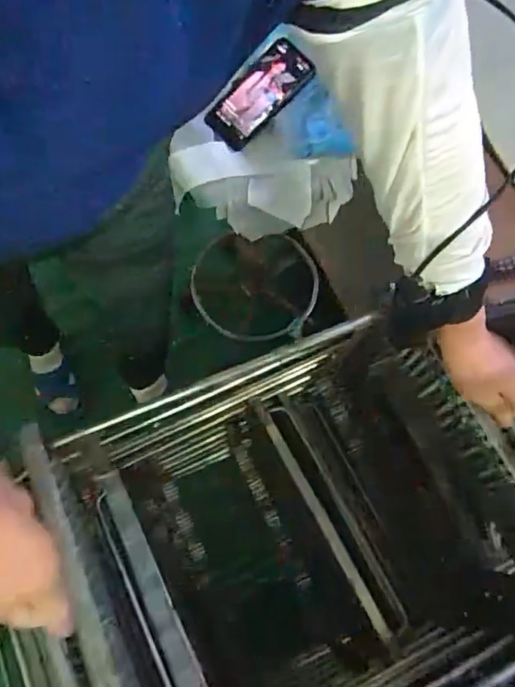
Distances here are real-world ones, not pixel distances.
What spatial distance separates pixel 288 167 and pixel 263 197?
5.4 centimetres

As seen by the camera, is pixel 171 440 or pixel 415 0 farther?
pixel 171 440

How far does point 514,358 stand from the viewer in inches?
21.39

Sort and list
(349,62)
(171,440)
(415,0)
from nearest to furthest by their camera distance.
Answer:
(415,0) < (349,62) < (171,440)

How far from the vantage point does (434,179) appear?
1.351 feet

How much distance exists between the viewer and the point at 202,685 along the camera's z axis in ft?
2.124

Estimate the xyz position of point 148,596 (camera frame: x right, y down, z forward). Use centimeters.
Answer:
(-14.1, 32.7, 69.3)

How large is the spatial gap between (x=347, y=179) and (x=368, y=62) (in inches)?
19.17

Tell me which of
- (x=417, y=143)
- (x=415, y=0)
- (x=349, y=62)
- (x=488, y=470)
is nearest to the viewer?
(x=415, y=0)

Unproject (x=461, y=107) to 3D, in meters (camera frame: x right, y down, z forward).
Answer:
(0.143, -0.165, 0.376)

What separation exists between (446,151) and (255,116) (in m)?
0.453

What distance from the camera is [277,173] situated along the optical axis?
0.771 metres

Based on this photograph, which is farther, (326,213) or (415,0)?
(326,213)

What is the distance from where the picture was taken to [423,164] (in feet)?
1.308

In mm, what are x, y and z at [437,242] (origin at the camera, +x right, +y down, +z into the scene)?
(153, -86, 457)

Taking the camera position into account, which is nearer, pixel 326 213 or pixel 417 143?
pixel 417 143

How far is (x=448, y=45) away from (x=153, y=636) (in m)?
0.694

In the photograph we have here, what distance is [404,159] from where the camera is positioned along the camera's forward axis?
398 millimetres

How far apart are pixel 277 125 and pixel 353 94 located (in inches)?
17.73

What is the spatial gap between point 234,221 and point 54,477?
1.450 ft

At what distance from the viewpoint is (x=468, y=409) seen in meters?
0.597

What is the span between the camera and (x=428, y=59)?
324mm

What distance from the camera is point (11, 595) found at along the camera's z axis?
17.26 inches
